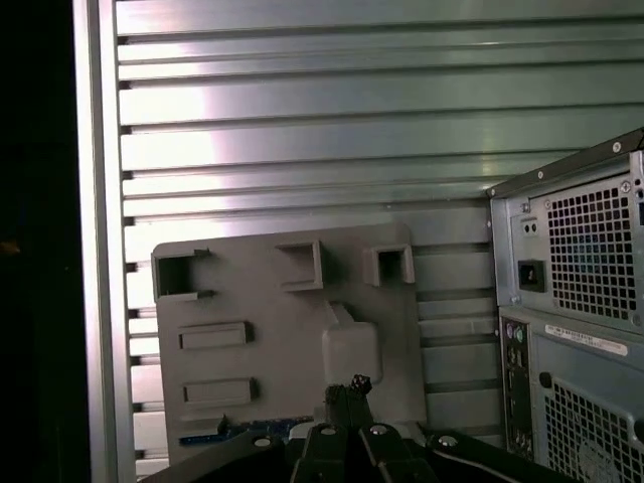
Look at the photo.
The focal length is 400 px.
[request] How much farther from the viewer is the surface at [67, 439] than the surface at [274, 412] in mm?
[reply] Around 772 mm, I think.
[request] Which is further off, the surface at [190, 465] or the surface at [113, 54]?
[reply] The more distant is the surface at [113, 54].
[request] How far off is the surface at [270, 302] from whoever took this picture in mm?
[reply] I'd say 334 mm.
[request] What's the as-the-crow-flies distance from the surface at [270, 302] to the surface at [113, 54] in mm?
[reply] I'd say 257 mm.
